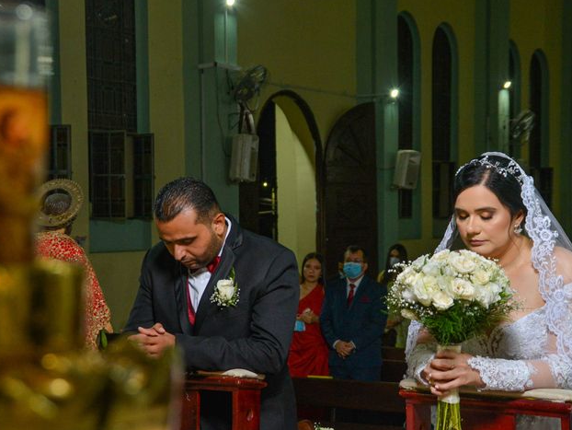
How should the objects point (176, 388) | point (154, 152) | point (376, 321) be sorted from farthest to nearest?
point (154, 152), point (376, 321), point (176, 388)

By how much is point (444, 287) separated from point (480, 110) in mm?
15885

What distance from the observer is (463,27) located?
18.2 metres

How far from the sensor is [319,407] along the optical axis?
700 centimetres

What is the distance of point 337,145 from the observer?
1450 centimetres

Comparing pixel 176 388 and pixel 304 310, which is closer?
pixel 176 388

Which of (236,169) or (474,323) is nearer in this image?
(474,323)

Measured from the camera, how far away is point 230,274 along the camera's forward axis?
10.9 feet

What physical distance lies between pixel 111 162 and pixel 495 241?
7308 millimetres

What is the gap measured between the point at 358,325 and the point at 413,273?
4.82m

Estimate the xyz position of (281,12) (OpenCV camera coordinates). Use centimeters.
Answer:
(-7, -319, 1334)

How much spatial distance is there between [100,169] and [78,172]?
0.42m

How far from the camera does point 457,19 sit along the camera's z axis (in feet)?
59.0

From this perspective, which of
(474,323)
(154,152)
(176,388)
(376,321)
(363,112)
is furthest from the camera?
(363,112)

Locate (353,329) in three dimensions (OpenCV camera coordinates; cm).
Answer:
(63, 107, 791)

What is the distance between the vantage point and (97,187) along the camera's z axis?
10.0m

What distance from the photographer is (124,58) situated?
10618mm

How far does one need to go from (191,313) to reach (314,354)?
4.98m

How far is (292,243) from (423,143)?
3.97 metres

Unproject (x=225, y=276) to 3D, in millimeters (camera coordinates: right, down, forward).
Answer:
(-234, 239, 3288)

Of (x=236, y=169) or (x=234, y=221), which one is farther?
(x=236, y=169)

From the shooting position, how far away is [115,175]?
10130mm

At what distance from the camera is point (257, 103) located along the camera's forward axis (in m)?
12.3
